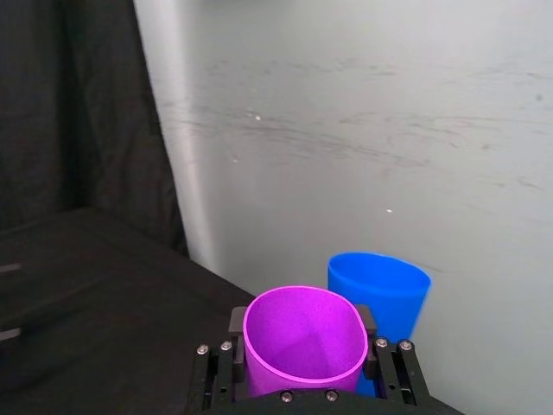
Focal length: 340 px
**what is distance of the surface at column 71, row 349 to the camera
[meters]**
The surface at column 71, row 349 sits about 0.394 meters away.

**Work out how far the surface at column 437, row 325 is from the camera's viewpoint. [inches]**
The surface at column 437, row 325 sits about 25.2 inches away.

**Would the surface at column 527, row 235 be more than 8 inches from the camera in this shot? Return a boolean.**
True

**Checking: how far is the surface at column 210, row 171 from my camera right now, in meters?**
It's roughly 0.940 meters from the lens.

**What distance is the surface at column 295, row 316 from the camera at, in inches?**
6.5 inches or so.

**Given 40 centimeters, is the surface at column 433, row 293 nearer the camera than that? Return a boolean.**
False

